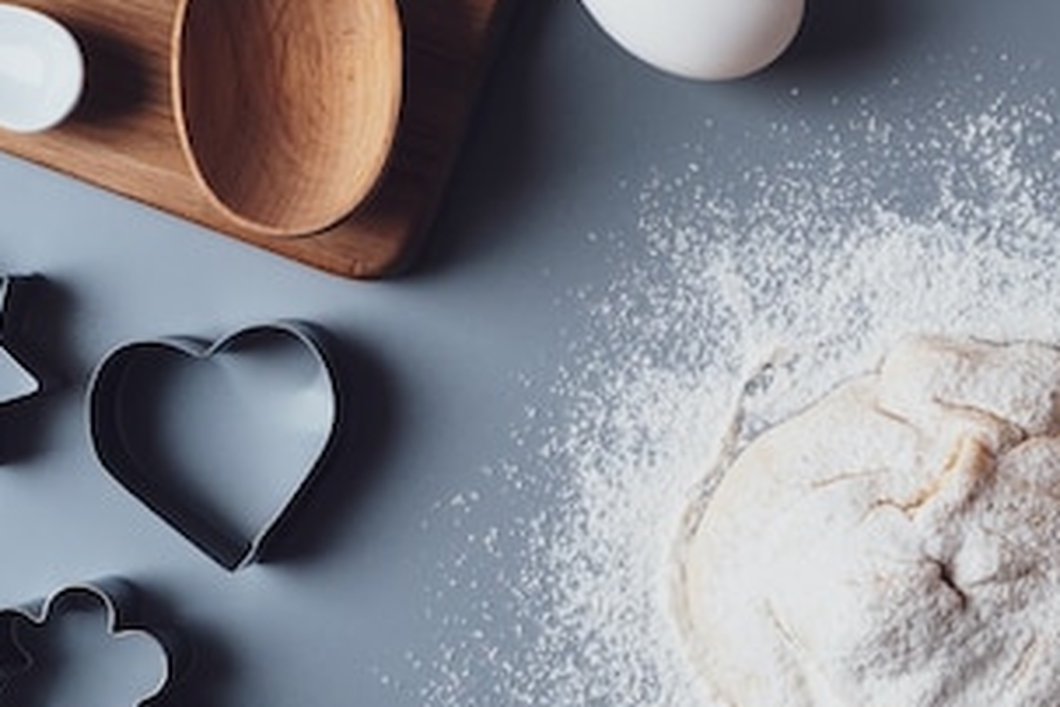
The depth at the heart cookie cutter seen at column 208, row 435 is 28.1 inches.
To fit around the heart cookie cutter seen at column 208, row 435, the fingers should spread 2.3 inches.
